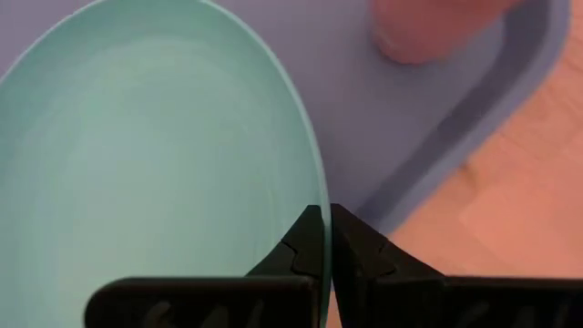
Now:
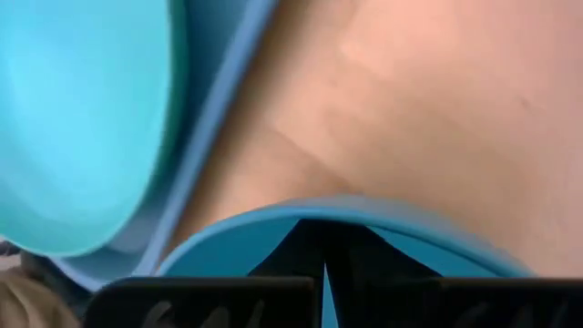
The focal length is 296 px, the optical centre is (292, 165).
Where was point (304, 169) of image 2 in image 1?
hidden
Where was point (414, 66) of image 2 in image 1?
[508, 243]
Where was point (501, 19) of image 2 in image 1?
[569, 229]
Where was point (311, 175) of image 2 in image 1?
hidden
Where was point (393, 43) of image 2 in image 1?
[497, 224]
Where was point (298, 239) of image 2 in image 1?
on the gripper
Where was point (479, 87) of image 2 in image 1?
[551, 267]
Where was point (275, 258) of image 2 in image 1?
on the gripper
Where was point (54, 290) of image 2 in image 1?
out of view
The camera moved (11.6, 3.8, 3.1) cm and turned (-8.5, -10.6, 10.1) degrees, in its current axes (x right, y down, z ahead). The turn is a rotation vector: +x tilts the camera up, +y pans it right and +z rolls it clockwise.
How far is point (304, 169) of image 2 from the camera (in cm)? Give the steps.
Match in image 1: hidden, so can't triangulate
Depth ~ 15.0 cm
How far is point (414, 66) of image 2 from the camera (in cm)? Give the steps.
Match in image 1: (508, 243)
Lens distortion: small
Corrected for the turn = (508, 243) rotated by (8.5, 10.6, -10.1) degrees = (609, 157)
Disparity in x = 609 - 414 = 195 px
Pixels from centre = 609 - 292 = 317 px
Depth = (focal length * move right - pixels from centre * move ahead) / disparity = (296 * 11.6 - 317 * 3.1) / 195 = (3433.6 - 982.7) / 195 = 2450.9 / 195 = 12.6 cm
